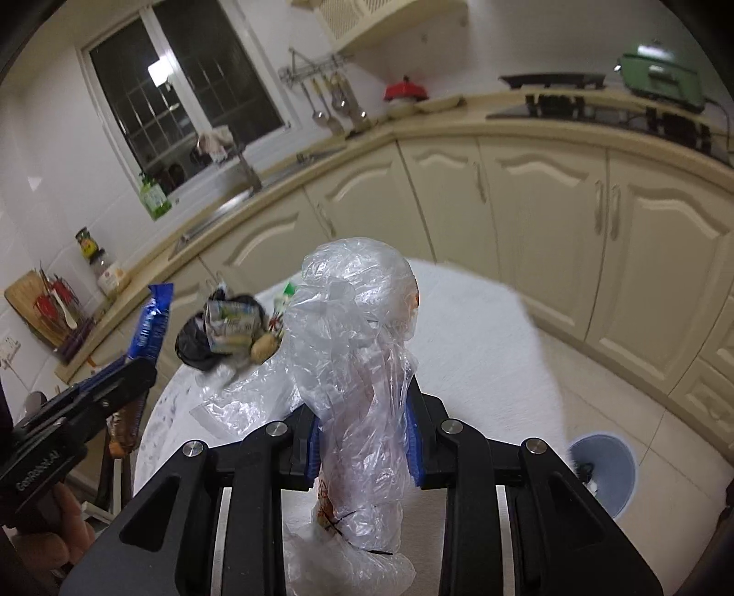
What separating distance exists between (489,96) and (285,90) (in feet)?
3.28

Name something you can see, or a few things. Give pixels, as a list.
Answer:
- clear crinkled plastic bag (362, 348)

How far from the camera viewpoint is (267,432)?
0.256 ft

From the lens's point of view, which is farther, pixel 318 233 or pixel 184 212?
pixel 184 212

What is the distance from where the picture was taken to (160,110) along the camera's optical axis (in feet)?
2.97

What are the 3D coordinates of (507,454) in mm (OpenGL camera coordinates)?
(43, -45, -66)

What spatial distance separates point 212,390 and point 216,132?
3.579ft

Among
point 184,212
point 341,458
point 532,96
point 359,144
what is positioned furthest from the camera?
point 184,212

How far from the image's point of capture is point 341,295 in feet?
0.38

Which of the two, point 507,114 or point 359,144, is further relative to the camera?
point 359,144

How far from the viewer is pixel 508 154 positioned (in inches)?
23.60

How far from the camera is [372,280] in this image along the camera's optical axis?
11.6cm

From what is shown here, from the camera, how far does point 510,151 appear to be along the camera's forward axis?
58.7 cm

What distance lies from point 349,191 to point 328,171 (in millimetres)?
108

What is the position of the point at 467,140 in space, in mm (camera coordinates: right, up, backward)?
(310, 465, -683)

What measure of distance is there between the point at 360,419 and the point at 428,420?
0.03m

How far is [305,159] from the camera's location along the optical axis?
115.2cm

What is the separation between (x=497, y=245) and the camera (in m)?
0.87
